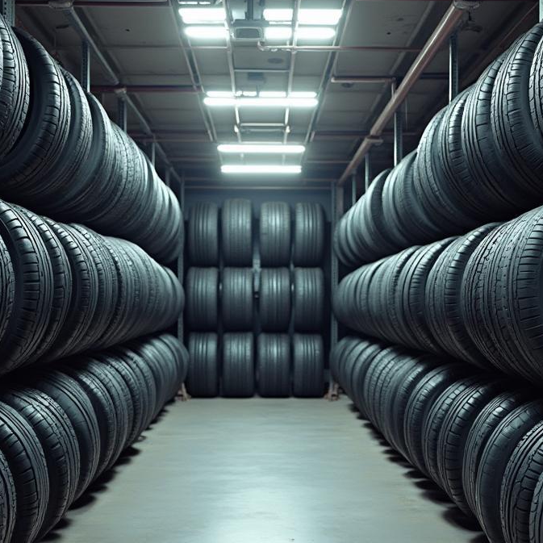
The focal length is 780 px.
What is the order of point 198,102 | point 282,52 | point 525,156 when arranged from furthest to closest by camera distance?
point 198,102 → point 282,52 → point 525,156

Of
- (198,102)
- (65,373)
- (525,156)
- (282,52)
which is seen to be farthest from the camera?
(198,102)

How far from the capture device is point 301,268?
12.7 meters

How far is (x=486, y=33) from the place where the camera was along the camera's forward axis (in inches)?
305

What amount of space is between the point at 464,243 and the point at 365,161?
25.6 feet

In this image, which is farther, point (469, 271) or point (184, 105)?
point (184, 105)

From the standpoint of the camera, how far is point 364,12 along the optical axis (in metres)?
7.28

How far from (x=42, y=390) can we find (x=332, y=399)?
26.2 ft

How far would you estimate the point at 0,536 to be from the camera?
3.00m

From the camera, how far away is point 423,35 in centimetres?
780

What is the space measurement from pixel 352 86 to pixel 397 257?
302cm

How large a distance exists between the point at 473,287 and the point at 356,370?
4.91 meters

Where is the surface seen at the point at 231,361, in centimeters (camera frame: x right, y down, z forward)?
(-61, 140, 1201)

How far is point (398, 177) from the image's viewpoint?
22.5 feet

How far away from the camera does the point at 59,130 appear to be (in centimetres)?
424

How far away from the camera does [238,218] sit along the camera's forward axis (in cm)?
1245

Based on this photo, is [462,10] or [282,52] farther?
[282,52]

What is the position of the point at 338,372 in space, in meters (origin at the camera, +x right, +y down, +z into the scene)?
(0.94, 1.42, 10.96)

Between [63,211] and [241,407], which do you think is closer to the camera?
[63,211]

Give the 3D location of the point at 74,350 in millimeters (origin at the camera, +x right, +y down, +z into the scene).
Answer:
(-1308, 526, 5175)

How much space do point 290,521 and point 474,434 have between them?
1.29 meters

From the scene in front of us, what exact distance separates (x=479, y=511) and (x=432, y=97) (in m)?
7.00

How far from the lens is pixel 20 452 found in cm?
338
